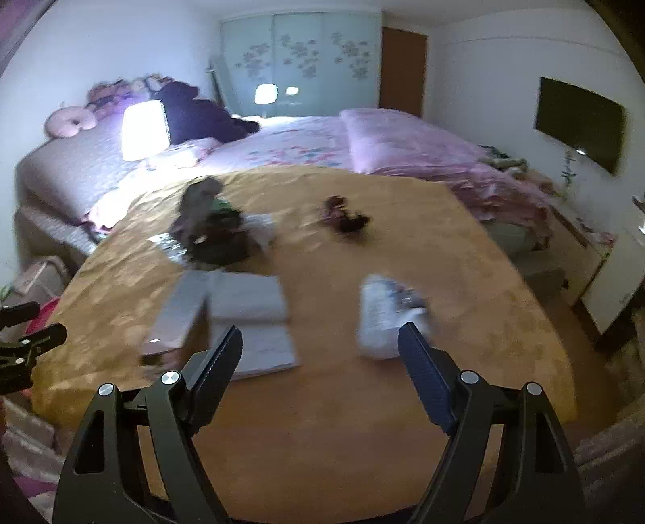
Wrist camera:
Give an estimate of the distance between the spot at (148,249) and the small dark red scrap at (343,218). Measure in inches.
9.4
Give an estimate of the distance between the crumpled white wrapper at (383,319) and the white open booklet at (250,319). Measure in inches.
3.8
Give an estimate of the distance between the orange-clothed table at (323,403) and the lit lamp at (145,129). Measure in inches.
34.1
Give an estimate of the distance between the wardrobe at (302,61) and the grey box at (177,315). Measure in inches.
144.5
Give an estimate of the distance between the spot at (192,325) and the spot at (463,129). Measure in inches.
136.6
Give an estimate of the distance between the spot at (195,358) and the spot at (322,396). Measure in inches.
3.8
